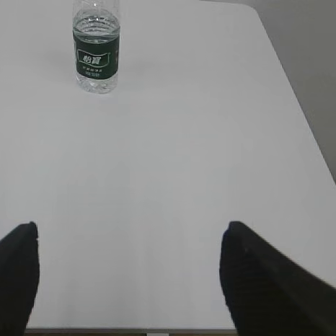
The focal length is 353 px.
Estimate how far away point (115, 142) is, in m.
0.448
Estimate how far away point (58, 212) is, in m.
0.376
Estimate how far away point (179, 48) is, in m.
0.590
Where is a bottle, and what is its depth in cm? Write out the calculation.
Position in the image: (97, 51)
Edge pixels: (74, 47), (119, 47)
Size in pixels = 119 - 74 = 45 px
True size ~ 5.7 cm
Distance = focal length * true size / size in pixels = 353 * 5.7 / 45 = 44.7 cm
